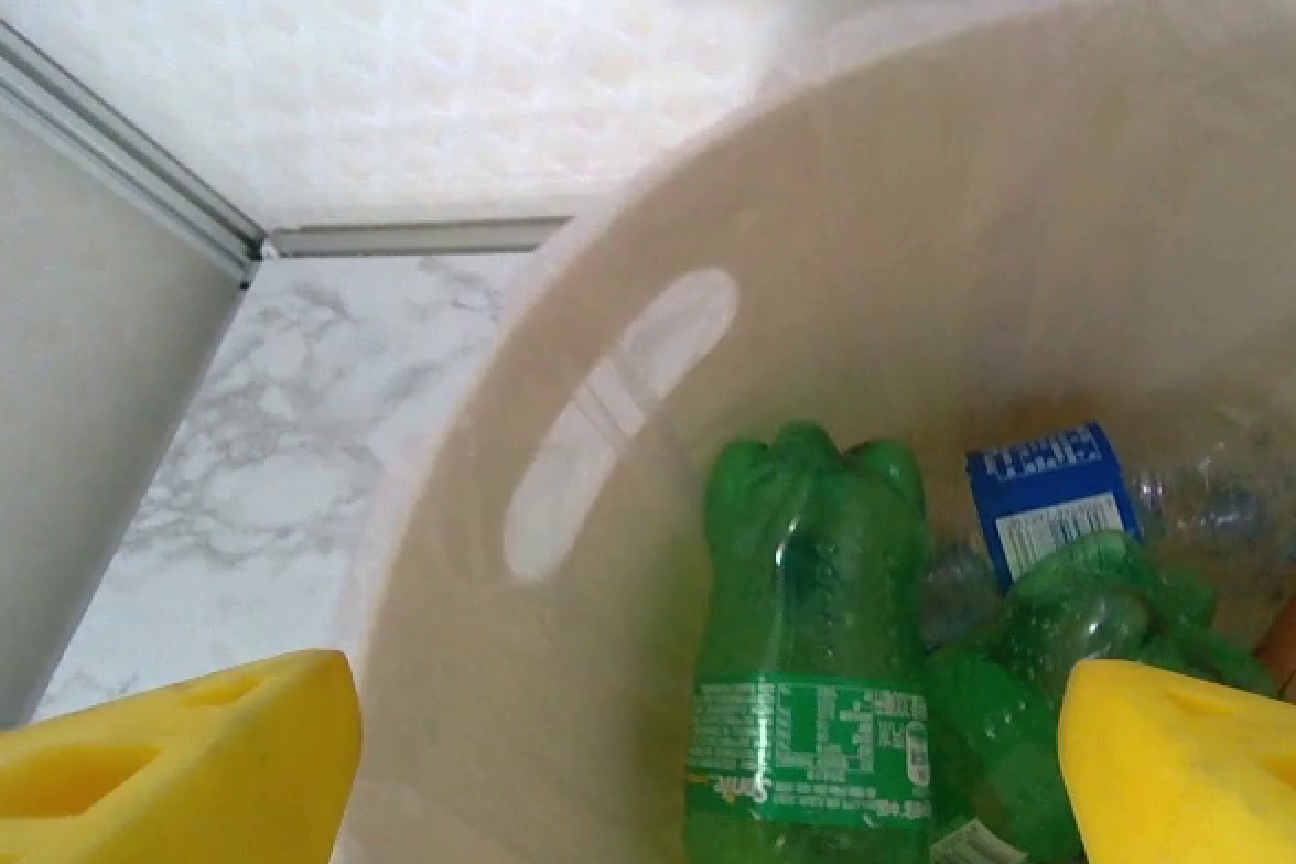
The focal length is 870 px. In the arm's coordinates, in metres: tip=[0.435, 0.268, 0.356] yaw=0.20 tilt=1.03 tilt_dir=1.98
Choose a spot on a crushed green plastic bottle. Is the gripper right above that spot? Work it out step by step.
Crushed green plastic bottle: at (805, 690)
Spot straight below the gripper: (896, 814)
Gap right in the picture: about -0.016 m
Gap up in the picture: about 0.025 m
Picture right, in the arm's axes = (cos(yaw), sin(yaw)) = (cos(0.20), sin(0.20)) = (0.980, 0.199)
Picture up, in the arm's axes = (-sin(yaw), cos(yaw)) = (-0.199, 0.980)
Move = gap right * picture right + gap up * picture up = -0.016 * (0.980, 0.199) + 0.025 * (-0.199, 0.980) = (-0.021, 0.021) m
Target = tip + move = (0.435, 0.268) + (-0.021, 0.021) = (0.414, 0.289) m
Distance to move = sqrt((-0.021)^2 + 0.021^2) = 0.030 m
Lined up (within 0.02 m)? 0.030 >= 0.02, so no
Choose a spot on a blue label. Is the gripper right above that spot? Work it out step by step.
Blue label: at (1054, 503)
Spot straight below the gripper: (896, 814)
Gap right in the picture: about 0.049 m
Gap up in the picture: about 0.083 m
Picture right, in the arm's axes = (cos(yaw), sin(yaw)) = (cos(0.20), sin(0.20)) = (0.980, 0.199)
Picture up, in the arm's axes = (-sin(yaw), cos(yaw)) = (-0.199, 0.980)
Move = gap right * picture right + gap up * picture up = 0.049 * (0.980, 0.199) + 0.083 * (-0.199, 0.980) = (0.032, 0.091) m
Target = tip + move = (0.435, 0.268) + (0.032, 0.091) = (0.467, 0.359) m
Distance to move = sqrt(0.032^2 + 0.091^2) = 0.096 m
Lined up (within 0.02 m)? 0.096 >= 0.02, so no
